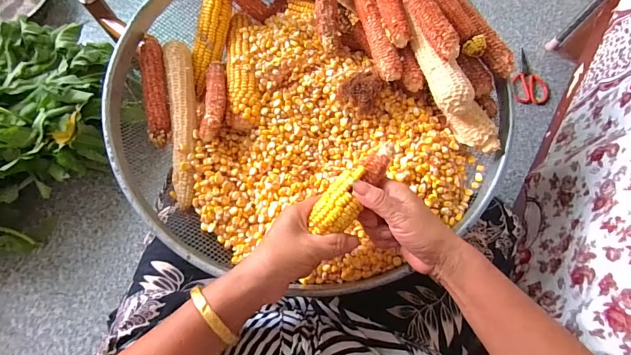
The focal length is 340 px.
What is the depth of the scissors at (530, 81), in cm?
97.8
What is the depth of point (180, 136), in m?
0.444
